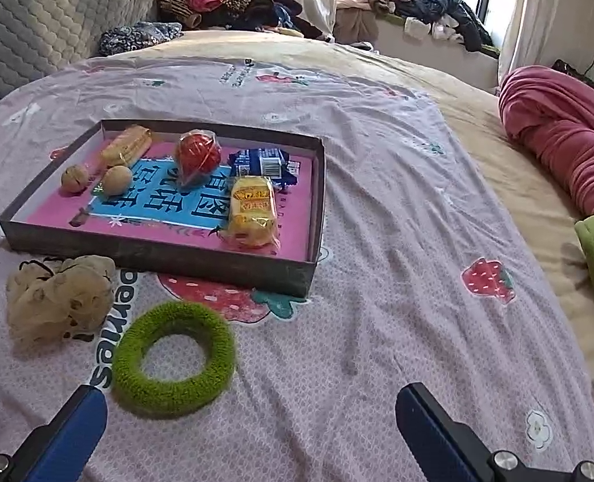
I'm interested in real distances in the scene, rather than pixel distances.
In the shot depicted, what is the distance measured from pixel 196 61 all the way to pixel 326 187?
610 millimetres

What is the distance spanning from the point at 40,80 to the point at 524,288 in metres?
1.015

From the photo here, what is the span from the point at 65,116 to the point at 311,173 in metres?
0.441

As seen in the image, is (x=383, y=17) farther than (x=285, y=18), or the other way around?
(x=383, y=17)

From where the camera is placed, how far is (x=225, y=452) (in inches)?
6.39

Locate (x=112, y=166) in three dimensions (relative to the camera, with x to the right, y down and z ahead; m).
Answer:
(-0.208, -0.091, 0.358)

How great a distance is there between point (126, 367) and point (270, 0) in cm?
196.4

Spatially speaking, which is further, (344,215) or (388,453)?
(344,215)

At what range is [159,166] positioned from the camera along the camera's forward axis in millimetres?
387

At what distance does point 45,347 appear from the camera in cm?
19.1

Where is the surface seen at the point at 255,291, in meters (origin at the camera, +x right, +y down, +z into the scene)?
(-0.032, 0.039, 0.269)

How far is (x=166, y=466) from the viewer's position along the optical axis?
148mm

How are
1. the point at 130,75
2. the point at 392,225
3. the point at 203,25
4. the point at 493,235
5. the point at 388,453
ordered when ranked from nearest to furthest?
the point at 388,453 < the point at 392,225 < the point at 493,235 < the point at 130,75 < the point at 203,25

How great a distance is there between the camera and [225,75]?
693 millimetres

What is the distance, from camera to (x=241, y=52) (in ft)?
3.296

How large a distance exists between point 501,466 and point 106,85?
0.794 meters

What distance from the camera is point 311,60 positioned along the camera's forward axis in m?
1.011

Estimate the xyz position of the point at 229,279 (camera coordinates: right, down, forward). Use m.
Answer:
(-0.053, 0.030, 0.268)

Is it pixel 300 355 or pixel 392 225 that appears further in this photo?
pixel 392 225

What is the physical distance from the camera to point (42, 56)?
2.412ft

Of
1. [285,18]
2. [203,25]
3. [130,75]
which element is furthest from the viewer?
[285,18]

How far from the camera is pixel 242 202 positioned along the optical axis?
308 mm

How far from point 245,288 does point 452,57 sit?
291.3cm
